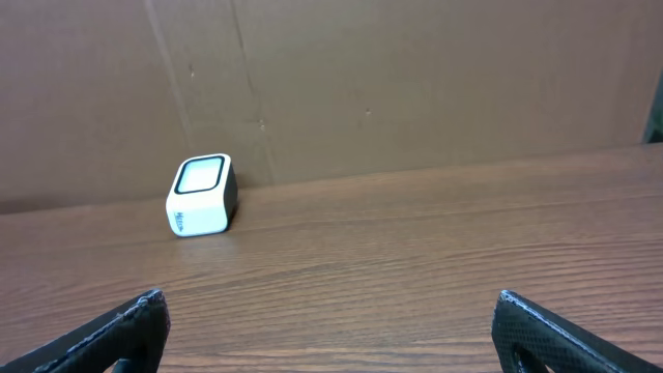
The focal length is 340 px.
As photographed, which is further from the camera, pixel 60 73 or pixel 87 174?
pixel 87 174

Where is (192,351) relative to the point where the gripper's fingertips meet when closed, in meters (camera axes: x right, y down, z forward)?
(-0.130, 0.125, 0.224)

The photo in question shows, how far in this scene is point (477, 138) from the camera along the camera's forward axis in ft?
1.966

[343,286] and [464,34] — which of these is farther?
[464,34]

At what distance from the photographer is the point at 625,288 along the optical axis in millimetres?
313

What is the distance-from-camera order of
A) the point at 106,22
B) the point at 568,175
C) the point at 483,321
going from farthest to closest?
the point at 106,22 > the point at 568,175 > the point at 483,321

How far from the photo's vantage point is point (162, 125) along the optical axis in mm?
631

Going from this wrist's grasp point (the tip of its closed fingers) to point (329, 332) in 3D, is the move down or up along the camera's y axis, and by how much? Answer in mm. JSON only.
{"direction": "down", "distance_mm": 105}

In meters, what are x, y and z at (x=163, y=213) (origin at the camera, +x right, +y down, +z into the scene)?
(-0.301, 0.053, 0.610)

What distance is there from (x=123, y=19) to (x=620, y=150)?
0.874 metres

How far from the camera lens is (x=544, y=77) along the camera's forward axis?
55.0cm

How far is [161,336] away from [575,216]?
1.617 feet

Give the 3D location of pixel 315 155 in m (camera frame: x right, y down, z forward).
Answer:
(-0.024, -0.054, 0.633)

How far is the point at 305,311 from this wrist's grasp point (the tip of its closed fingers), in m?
0.270

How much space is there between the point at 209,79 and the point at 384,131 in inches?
12.71

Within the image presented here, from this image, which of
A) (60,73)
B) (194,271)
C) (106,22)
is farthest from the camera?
(60,73)

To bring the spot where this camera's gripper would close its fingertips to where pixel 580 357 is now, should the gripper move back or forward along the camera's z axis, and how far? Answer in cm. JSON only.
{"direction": "back", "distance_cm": 3.2}

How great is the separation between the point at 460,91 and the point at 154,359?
0.587 m

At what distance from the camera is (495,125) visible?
1.929 ft

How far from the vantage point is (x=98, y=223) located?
613 mm

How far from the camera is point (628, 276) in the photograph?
32.7cm

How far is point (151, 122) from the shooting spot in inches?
24.83

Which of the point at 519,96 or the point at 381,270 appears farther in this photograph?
the point at 519,96

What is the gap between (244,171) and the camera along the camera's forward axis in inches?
25.86

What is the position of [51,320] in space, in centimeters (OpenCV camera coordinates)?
(-32.4, 15.9, 38.8)

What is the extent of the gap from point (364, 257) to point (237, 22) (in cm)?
42.5

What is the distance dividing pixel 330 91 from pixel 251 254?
0.306 meters
